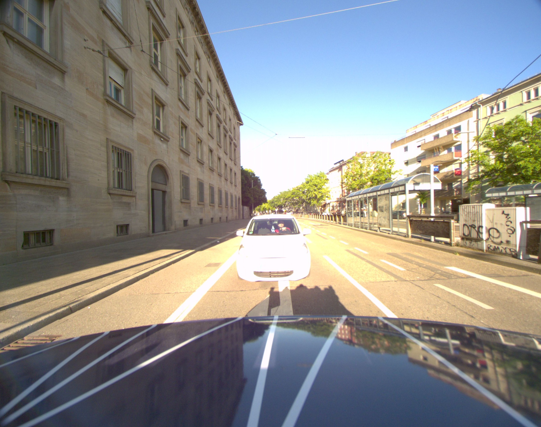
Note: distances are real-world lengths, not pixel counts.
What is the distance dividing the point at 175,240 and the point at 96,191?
14.3 feet

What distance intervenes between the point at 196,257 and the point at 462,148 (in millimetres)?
39465

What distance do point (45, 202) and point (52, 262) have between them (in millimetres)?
1943

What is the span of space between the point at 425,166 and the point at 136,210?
42.8 meters

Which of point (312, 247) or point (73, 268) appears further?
point (312, 247)

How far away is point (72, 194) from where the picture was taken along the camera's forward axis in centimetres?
759

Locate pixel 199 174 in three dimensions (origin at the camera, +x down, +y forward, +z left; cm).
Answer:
(-378, 1961, 675)

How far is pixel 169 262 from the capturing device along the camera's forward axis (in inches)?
273

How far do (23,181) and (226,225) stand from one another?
1743cm

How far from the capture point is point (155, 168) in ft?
42.7

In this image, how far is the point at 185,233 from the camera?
14.9 metres

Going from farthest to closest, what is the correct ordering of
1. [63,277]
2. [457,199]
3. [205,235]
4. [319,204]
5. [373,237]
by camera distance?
[319,204], [457,199], [205,235], [373,237], [63,277]

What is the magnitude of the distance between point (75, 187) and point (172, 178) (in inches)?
275

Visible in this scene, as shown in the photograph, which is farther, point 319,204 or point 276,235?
point 319,204

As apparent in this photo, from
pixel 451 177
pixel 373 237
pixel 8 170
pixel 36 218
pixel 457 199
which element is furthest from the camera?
pixel 457 199

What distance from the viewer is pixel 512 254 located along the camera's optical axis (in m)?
5.12

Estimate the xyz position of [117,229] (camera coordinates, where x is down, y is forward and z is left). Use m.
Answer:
(0.76, 9.84, 7.24)

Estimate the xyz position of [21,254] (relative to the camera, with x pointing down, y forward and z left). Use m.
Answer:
(1.22, 6.24, 7.39)

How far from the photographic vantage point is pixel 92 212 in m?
8.36

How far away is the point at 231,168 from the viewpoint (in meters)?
33.0

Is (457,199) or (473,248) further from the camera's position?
(457,199)

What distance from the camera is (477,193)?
27400 mm

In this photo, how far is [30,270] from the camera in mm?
5733
